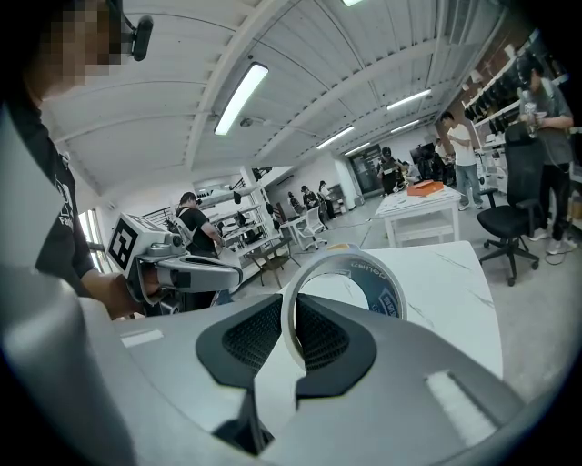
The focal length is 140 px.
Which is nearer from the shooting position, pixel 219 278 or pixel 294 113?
pixel 219 278

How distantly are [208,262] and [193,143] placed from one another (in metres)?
2.64

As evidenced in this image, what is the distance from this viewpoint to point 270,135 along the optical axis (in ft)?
9.48

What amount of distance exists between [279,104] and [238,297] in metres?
3.48

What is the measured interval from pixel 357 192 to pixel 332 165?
174.2cm

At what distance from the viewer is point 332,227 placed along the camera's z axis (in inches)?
162.04

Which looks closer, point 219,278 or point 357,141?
point 219,278

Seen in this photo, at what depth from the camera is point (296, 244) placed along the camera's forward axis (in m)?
3.90

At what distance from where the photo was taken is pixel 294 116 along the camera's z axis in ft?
8.15

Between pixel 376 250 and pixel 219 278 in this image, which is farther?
pixel 376 250

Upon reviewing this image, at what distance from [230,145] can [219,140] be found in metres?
0.35

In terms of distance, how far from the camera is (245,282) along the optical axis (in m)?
2.64

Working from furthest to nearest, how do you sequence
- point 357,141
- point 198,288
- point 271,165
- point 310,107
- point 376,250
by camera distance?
1. point 357,141
2. point 271,165
3. point 310,107
4. point 376,250
5. point 198,288

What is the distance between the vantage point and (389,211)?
2.956ft

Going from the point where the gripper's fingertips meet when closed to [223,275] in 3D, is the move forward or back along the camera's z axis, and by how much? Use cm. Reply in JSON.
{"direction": "forward", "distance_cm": 5.0}

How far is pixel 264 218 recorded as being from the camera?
3561 mm

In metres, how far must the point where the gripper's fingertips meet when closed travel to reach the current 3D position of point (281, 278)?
2.36

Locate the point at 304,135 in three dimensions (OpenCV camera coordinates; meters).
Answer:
(0.374, -2.582, 3.407)

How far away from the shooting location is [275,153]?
3943 mm

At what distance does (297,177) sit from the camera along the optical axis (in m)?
5.39

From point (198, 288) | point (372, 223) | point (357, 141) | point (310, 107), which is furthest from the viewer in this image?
point (357, 141)

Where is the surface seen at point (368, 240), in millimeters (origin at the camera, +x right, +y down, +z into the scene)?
(1434, 243, 2321)

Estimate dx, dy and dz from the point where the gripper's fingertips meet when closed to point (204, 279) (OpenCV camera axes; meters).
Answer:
(-0.100, 0.012, 0.041)

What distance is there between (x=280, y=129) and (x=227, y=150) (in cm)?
132.3

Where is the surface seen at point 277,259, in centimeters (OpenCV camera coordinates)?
(-21.8, 54.2, 225.7)

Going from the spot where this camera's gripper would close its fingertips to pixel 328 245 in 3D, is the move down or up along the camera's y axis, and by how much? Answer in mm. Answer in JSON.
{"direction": "down", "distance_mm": 336}

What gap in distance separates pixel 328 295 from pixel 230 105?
6.777 ft
